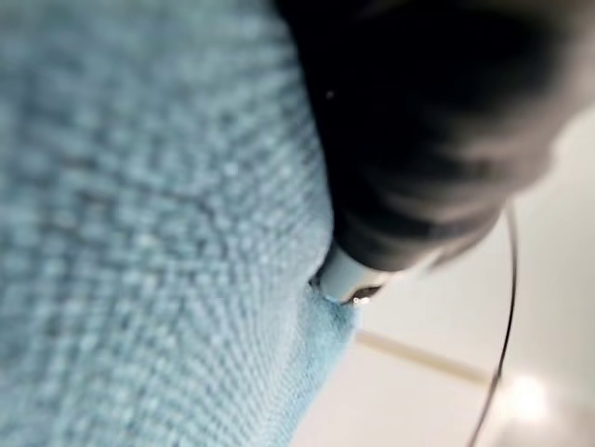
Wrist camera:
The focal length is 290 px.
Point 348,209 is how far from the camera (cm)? 8.2 cm
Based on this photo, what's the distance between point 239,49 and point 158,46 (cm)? 1.3 cm
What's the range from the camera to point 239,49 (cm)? 5.0 cm
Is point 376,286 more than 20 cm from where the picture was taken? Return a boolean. False
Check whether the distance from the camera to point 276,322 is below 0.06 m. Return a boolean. False
